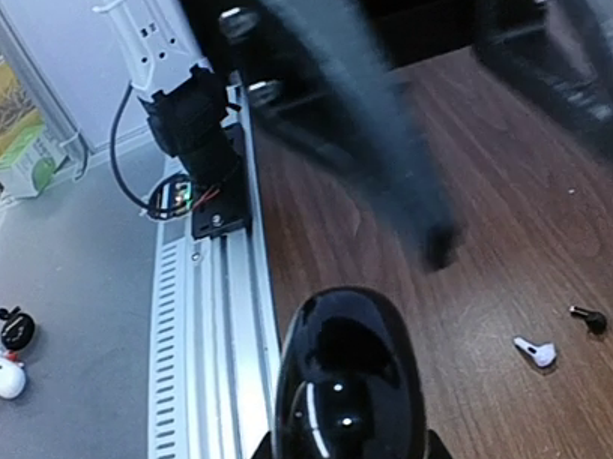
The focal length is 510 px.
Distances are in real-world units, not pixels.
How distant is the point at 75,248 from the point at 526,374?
0.55 meters

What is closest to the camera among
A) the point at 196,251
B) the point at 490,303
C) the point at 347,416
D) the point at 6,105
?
the point at 347,416

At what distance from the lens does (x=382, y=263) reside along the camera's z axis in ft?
1.46

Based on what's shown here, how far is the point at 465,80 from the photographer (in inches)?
22.93

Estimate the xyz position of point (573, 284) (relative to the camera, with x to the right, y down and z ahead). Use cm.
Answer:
(20.6, 4.6, 35.9)

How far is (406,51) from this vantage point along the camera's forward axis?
131 mm

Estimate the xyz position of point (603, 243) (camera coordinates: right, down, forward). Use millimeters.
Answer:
(242, 16, 370)

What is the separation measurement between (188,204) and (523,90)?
515 mm

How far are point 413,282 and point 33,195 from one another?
0.66 m

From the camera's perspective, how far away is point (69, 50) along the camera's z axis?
67.7 cm

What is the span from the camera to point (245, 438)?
373 mm

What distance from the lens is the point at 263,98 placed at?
0.375ft

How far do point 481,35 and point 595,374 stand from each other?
286 mm

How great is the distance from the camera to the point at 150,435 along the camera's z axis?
399mm

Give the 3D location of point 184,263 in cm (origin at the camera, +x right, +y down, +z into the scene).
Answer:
(-13.0, 3.7, 53.2)

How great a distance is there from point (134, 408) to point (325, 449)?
0.41 meters

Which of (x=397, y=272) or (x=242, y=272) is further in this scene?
(x=242, y=272)

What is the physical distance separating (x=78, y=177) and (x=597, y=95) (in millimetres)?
791

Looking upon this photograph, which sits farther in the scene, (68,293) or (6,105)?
(6,105)

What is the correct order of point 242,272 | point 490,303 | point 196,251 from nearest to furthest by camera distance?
point 490,303 → point 242,272 → point 196,251

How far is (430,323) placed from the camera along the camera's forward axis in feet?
1.27

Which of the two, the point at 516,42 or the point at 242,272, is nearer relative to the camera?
the point at 516,42

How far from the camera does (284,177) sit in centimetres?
57.1
